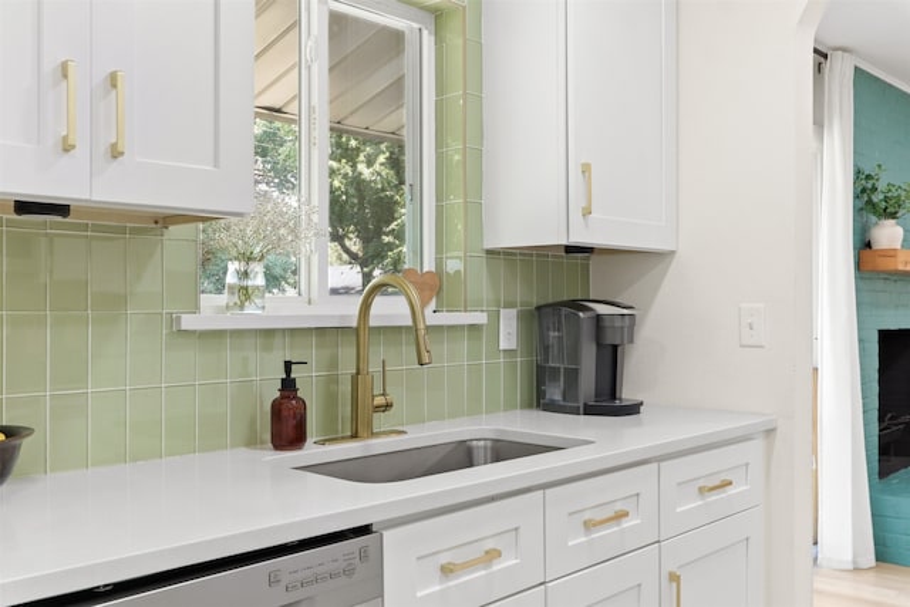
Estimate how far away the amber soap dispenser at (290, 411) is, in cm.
182.4
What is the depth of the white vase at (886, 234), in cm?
430.9
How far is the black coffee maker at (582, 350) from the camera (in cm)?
248.4
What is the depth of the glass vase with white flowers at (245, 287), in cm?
193.8
